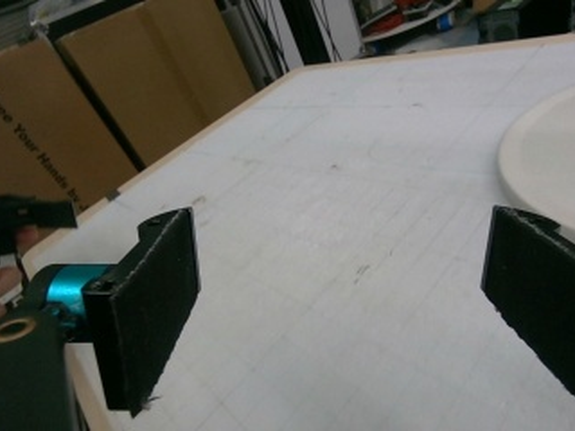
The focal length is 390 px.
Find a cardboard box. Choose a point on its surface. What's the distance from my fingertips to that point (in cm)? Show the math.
Where the fingertips would meet: at (331, 237), depth ≈ 11.2 cm
Cardboard box: at (153, 58), depth ≈ 181.9 cm
Forward = object depth - fingertip depth = 181.9 - 11.2 = 170.7 cm
Right of the fingertips ≈ -69.5 cm
Down from the fingertips ≈ -73.7 cm
Distance = √(forward² + right² + down²) = √(170.7² + (-69.5)² + (-73.7)²) = 198.5 cm
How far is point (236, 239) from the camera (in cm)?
33.4
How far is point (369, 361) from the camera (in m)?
0.195
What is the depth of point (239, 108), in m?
0.666
